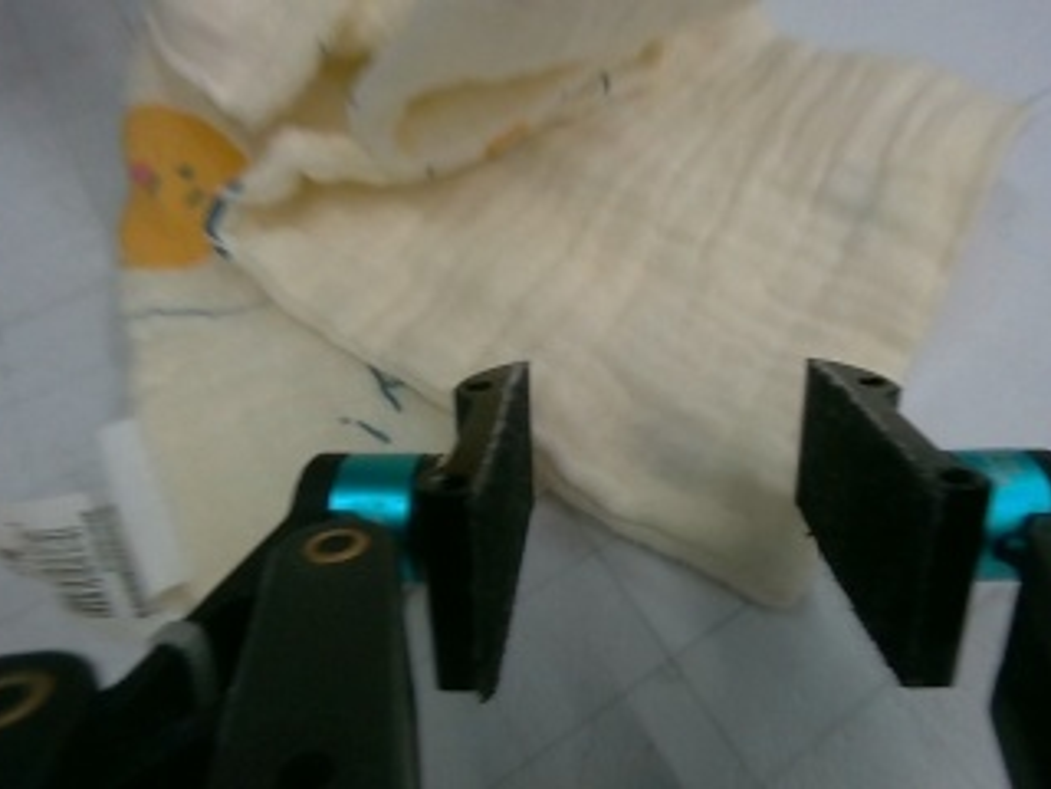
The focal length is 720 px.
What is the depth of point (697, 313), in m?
0.133
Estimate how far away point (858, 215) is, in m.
0.147
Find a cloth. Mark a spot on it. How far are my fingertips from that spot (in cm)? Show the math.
Where the fingertips would meet: at (650, 435), depth: about 11.2 cm
Cloth: at (707, 238), depth: about 14.3 cm
Forward = object depth - fingertip depth = 14.3 - 11.2 = 3.1 cm
Right of the fingertips: about 1.4 cm
Down from the fingertips: about -3.8 cm
Distance = sqrt(forward^2 + right^2 + down^2) = sqrt(3.1^2 + 1.4^2 + (-3.8)^2) = 5.1 cm
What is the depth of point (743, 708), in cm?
9.7
